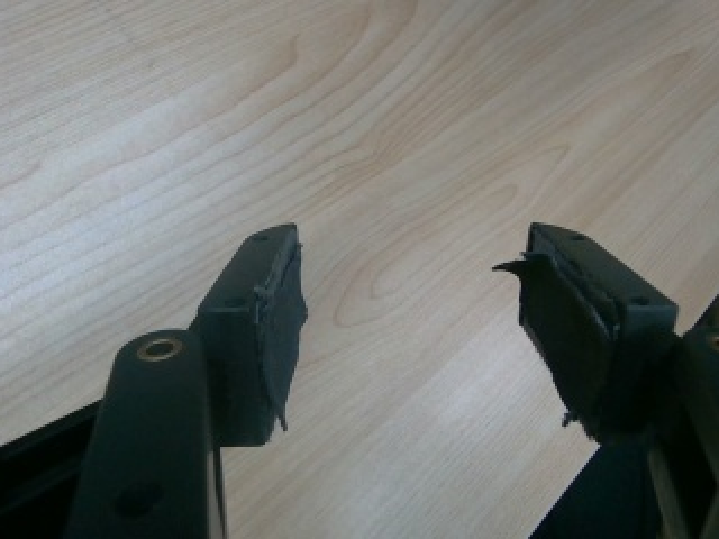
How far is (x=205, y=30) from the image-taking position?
242 mm

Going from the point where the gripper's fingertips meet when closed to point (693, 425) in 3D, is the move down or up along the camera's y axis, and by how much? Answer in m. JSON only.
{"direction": "down", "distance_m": 0.019}

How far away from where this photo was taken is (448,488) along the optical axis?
215 mm

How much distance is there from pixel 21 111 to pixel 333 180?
0.445 feet

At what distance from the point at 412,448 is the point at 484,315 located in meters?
0.07

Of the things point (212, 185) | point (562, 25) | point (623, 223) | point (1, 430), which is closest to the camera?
point (1, 430)

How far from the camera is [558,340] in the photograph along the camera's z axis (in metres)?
0.09

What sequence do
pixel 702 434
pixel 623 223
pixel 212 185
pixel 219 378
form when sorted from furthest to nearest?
1. pixel 623 223
2. pixel 212 185
3. pixel 219 378
4. pixel 702 434

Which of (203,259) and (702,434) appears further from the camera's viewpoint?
(203,259)

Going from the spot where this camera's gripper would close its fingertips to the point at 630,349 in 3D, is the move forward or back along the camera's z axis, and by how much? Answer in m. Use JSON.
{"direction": "back", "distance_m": 0.036}

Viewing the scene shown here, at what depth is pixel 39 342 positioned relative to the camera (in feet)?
0.63

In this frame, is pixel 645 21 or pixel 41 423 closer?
pixel 41 423

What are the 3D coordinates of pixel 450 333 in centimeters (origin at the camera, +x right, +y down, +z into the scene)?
(4.4, 3.1, 23.4)

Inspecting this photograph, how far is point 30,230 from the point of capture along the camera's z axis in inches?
7.87

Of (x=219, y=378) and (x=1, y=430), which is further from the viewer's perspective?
(x=1, y=430)

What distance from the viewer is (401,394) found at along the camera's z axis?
0.22m

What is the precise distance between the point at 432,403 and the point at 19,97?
224mm

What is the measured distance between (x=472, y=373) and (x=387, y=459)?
0.06 metres

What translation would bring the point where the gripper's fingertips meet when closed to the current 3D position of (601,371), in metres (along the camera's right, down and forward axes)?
(0.025, 0.015, -0.033)

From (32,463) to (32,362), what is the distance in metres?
0.14

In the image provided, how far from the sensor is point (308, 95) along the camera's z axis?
0.811ft

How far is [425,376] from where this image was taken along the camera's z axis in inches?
8.89

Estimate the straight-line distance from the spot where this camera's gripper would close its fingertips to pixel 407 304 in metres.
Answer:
0.12

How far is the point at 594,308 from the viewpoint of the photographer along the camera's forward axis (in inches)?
3.18

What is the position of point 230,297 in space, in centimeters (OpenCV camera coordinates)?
(-2.1, 0.5, 8.2)

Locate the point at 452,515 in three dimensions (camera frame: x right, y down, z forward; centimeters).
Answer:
(4.1, 10.9, 21.3)

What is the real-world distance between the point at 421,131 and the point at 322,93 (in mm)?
55
